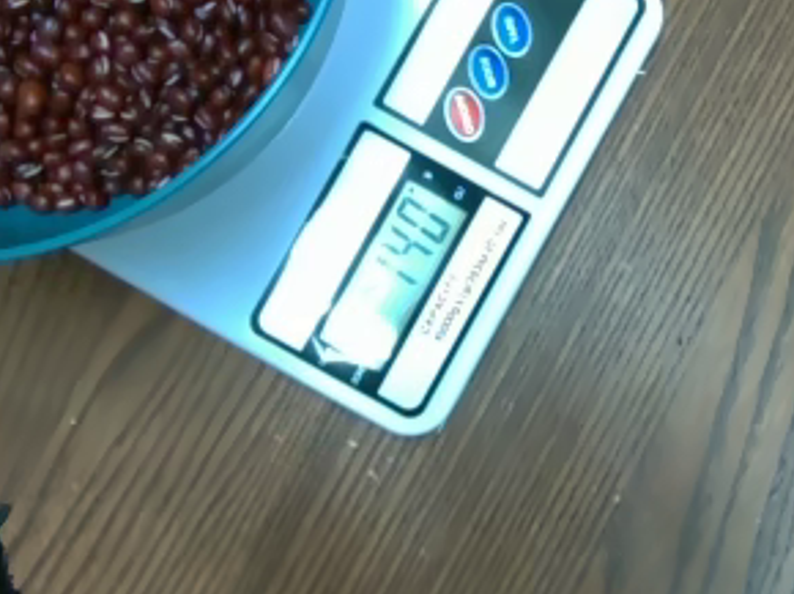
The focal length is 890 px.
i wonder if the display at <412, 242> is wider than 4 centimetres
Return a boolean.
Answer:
false
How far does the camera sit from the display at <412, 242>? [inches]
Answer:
10.0 inches
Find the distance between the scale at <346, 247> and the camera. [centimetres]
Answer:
25.4 centimetres
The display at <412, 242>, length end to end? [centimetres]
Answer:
5.4 centimetres
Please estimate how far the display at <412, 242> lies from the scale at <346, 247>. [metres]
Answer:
0.019 metres
